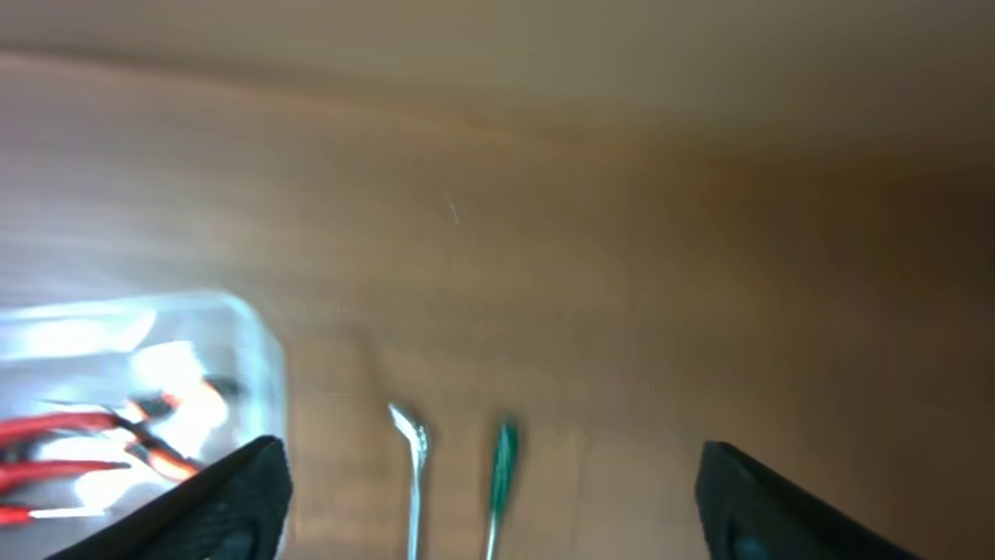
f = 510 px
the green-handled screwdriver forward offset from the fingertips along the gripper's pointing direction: 0.23 m.
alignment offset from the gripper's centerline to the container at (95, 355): 0.31 m to the left, then 0.14 m down.
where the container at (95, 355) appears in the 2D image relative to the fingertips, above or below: Above.
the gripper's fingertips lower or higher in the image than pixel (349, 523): Higher.
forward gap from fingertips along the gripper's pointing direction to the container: 0.25 m.
